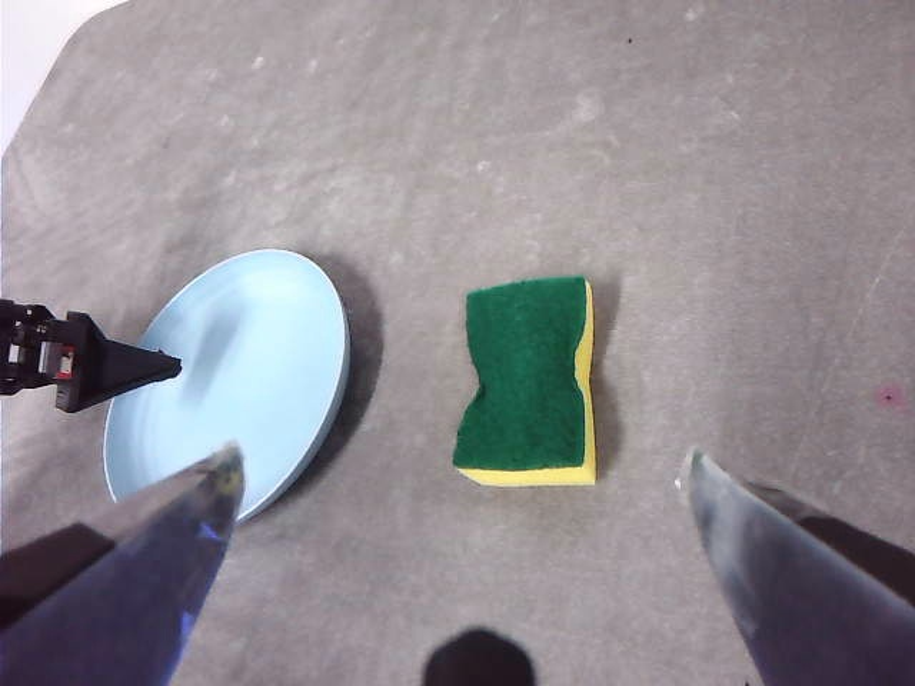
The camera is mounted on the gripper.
Suppose the image is cut in two down the middle and only the left piece is saved. Is the part of the plate at (x=235, y=385) in the saved piece? Format: JSON Answer: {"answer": "yes"}
Which way must the camera pan, left or right, for the plate at (x=235, y=385) to arrive at the middle of the frame? Format: JSON Answer: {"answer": "left"}
